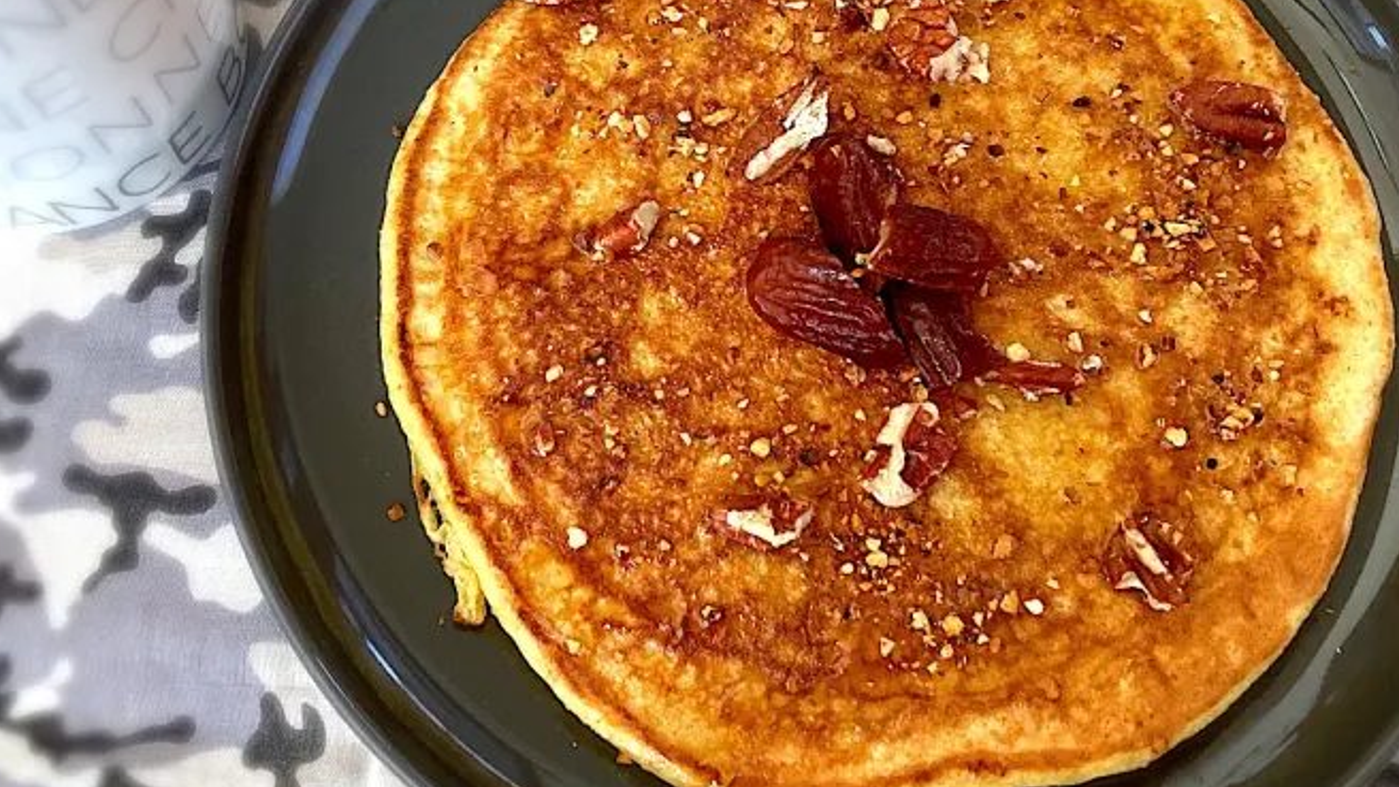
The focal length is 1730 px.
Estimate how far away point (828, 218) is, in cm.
30.6
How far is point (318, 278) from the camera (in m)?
0.322
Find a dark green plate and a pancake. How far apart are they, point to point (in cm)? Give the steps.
Dark green plate: at (480, 679), depth ≈ 29.6 cm
Pancake: at (817, 466), depth ≈ 29.8 cm
Difference across the image ≈ 6.8 cm
Depth difference = 29.8 − 29.6 = 0.2 cm
Total distance = √(difference across the image² + depth difference²) = √(6.8² + 0.2²) = 6.8 cm
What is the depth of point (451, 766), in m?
0.289
